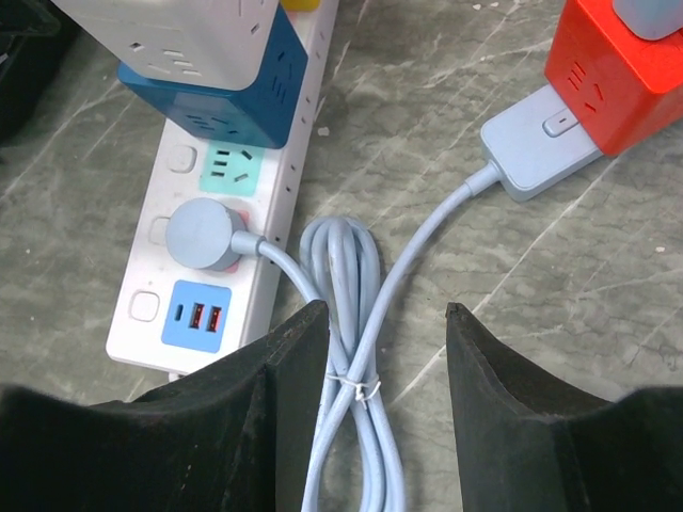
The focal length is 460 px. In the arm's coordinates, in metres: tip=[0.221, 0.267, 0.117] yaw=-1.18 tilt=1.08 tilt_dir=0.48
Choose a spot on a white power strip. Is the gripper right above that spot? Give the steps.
White power strip: at (136, 347)
Where the gripper would land: (427, 327)
Gap right in the picture: about -0.149 m
Gap up in the picture: about -0.011 m
Picture right, in the arm's axes = (cos(yaw), sin(yaw)) = (cos(-1.18), sin(-1.18)) = (0.381, -0.925)
Picture up, in the arm's axes = (-sin(yaw), cos(yaw)) = (0.925, 0.381)
Move = gap right * picture right + gap up * picture up = -0.149 * (0.381, -0.925) + (-0.011) * (0.925, 0.381) = (-0.067, 0.134) m
New position = tip + move = (0.221, 0.267) + (-0.067, 0.134) = (0.154, 0.401) m
Distance to move = sqrt((-0.067)^2 + 0.134^2) = 0.150 m
Lined up (within 0.02 m)? 0.150 >= 0.02, so no
